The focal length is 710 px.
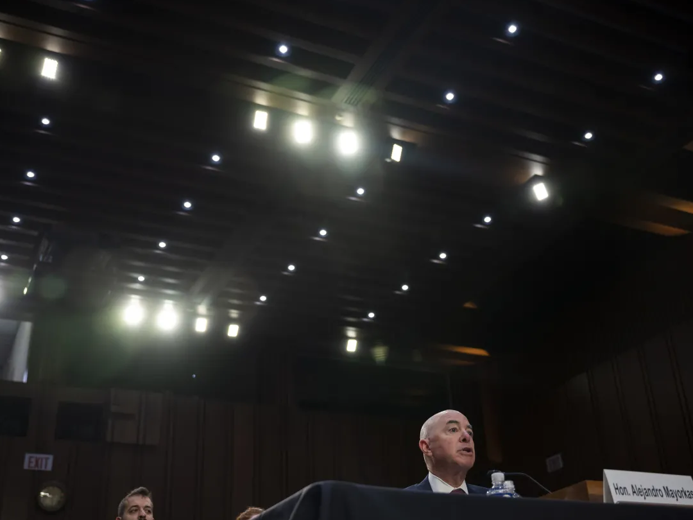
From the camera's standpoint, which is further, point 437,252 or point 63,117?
point 437,252

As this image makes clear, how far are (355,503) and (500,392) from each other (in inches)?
426

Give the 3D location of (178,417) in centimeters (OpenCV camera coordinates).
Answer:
(-246, 231, 1046)

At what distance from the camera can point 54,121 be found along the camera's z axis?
6959mm

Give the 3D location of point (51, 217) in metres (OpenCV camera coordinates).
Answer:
(-3.44, -0.50, 8.36)

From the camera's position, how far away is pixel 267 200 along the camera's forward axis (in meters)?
8.17

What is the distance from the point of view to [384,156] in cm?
715

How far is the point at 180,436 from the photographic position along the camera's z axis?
408 inches

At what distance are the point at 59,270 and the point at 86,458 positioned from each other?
273cm

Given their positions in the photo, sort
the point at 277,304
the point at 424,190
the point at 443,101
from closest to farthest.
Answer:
the point at 443,101 → the point at 424,190 → the point at 277,304

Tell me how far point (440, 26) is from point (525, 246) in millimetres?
4100

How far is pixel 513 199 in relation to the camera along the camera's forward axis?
8.27 m

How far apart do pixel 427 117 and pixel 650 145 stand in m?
2.48

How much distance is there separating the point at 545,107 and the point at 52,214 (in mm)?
5630

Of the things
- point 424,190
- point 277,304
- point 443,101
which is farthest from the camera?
point 277,304

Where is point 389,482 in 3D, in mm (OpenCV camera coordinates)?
(673, 3499, 11184)

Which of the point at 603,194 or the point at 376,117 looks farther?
the point at 603,194

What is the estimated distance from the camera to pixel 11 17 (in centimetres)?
590

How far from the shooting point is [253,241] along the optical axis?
8.90m

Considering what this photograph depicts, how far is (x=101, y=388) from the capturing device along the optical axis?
34.5ft

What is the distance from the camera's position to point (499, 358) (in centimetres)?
1179

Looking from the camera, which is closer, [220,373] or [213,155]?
[213,155]

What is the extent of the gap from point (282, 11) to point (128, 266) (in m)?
4.82
